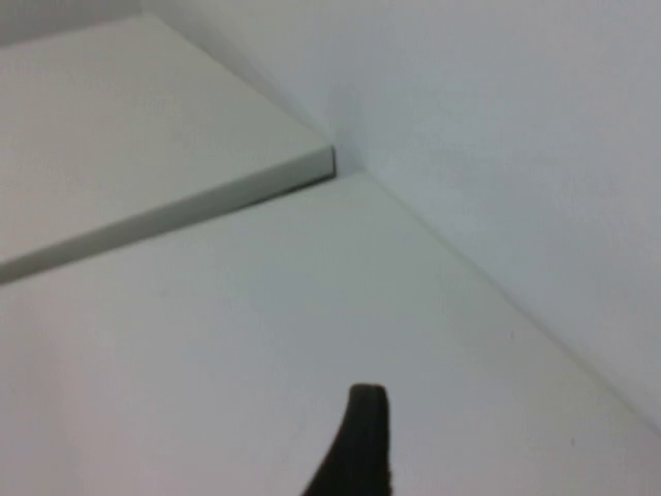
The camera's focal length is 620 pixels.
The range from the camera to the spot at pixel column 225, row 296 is 48 cm.
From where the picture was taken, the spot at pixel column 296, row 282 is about 49 cm away.
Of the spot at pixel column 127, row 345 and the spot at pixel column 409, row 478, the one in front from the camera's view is the spot at pixel column 409, row 478.
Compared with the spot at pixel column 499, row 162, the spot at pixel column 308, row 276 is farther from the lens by 9 cm.
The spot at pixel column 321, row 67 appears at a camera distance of 58 cm.
